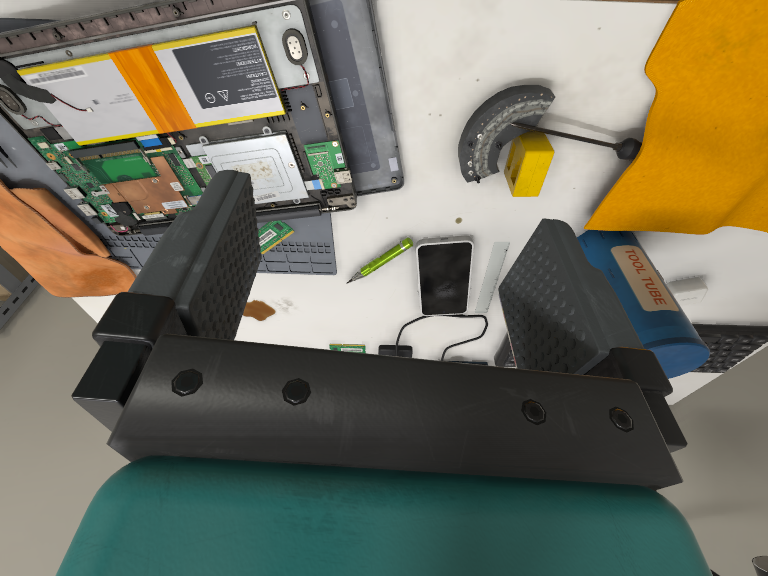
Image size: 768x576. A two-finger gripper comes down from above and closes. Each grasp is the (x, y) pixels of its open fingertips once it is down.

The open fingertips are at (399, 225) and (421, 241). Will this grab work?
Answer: No

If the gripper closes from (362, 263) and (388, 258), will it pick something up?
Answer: No

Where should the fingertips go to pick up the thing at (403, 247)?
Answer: [[369, 250], [390, 263]]

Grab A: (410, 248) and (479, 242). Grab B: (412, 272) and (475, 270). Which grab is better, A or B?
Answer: B

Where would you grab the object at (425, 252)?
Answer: [[412, 280], [475, 276]]

